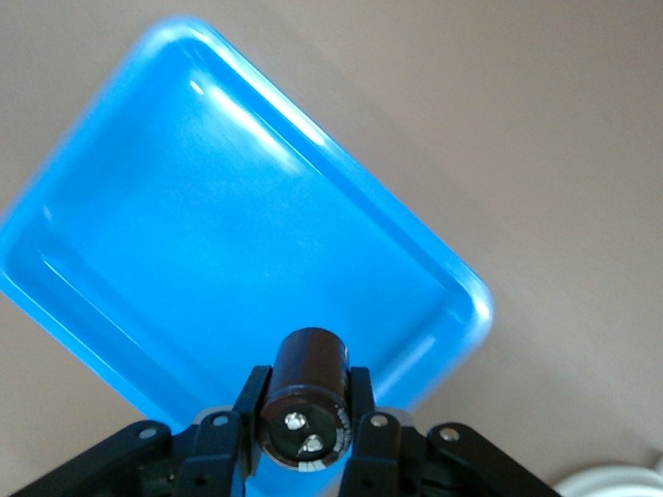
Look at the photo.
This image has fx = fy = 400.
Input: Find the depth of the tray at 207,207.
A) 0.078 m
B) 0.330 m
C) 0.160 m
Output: B) 0.330 m
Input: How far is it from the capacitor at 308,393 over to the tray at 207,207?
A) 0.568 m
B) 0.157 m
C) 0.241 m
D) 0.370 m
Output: C) 0.241 m
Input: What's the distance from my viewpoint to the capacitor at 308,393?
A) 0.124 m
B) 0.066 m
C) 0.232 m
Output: A) 0.124 m
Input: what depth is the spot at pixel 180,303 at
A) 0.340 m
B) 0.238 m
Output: A) 0.340 m
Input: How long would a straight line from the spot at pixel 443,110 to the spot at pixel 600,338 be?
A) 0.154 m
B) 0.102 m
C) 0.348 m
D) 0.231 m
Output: D) 0.231 m
